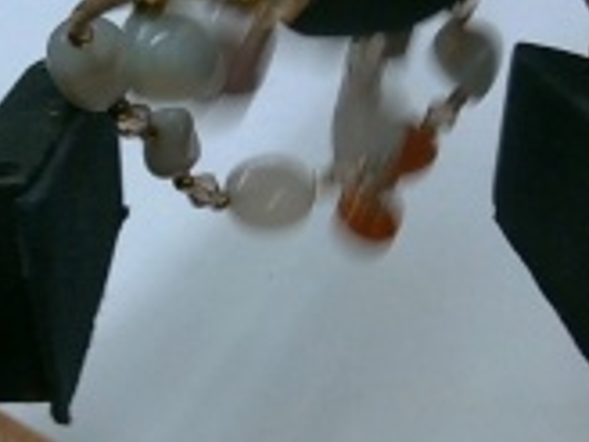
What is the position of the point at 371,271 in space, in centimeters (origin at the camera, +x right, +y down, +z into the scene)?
(2.5, 1.6, 25.7)

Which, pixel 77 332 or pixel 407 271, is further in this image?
pixel 407 271

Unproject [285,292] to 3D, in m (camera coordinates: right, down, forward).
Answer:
(-0.003, 0.022, 0.248)

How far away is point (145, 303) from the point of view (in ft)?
0.79

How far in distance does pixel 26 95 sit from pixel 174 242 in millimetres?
172

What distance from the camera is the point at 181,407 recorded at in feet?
0.71

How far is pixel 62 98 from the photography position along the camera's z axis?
87mm

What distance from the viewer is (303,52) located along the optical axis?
35.6cm

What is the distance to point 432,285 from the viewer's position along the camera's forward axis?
254 mm

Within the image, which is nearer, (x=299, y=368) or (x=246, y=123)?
(x=299, y=368)

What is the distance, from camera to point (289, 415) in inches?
8.50

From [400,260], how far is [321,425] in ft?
0.23

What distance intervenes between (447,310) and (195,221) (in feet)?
0.29

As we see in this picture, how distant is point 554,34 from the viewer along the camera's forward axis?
382 mm

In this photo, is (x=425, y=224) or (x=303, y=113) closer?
(x=425, y=224)

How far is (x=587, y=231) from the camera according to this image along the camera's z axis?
93 mm

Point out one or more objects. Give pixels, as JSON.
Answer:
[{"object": "bracelet", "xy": [249, 95]}]

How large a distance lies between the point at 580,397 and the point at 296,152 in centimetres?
13.1
